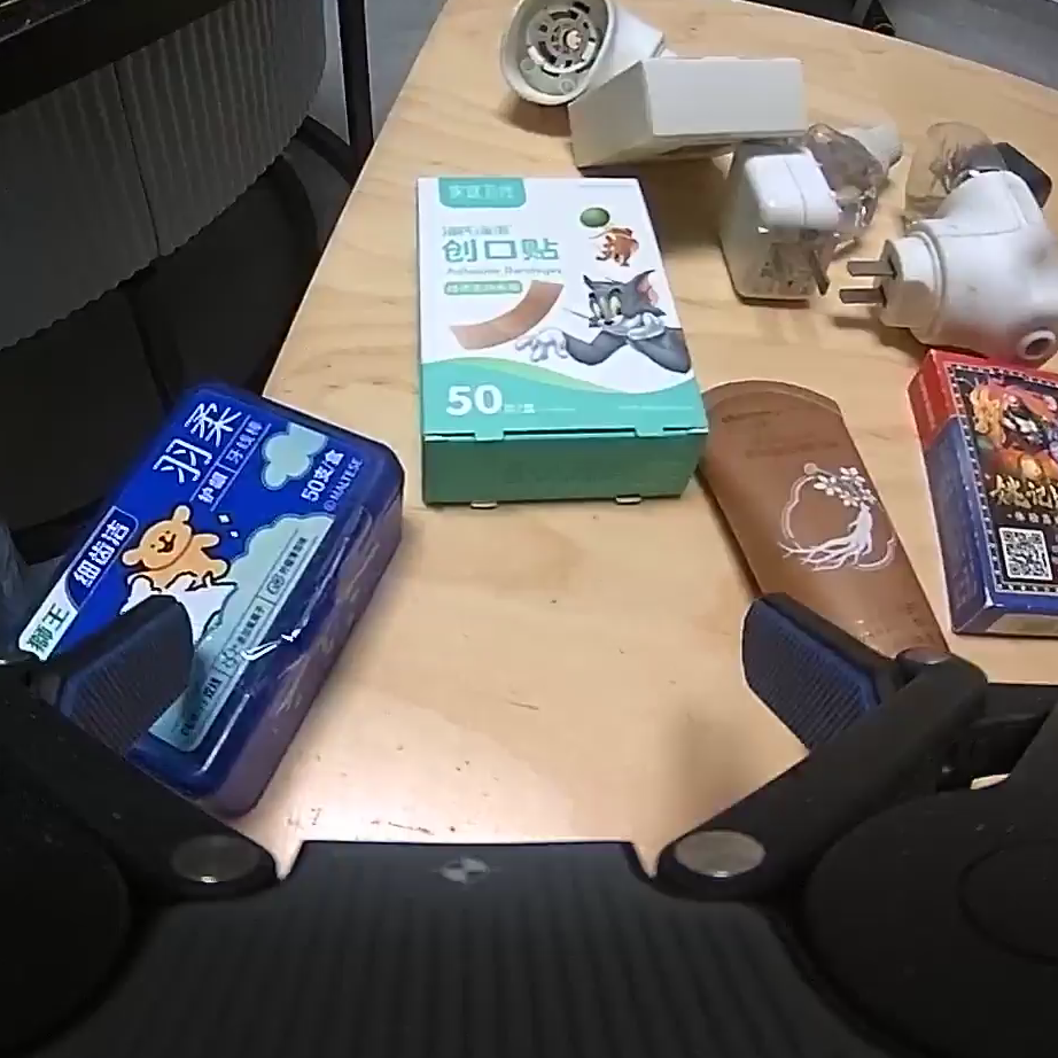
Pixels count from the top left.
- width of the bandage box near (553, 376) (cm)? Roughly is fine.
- Approx. 7 cm.
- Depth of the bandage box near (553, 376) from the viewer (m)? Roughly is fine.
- Approx. 0.21 m.
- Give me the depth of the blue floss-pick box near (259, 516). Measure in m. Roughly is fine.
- Approx. 0.18 m.
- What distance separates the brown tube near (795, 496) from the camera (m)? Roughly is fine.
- Approx. 0.21 m.
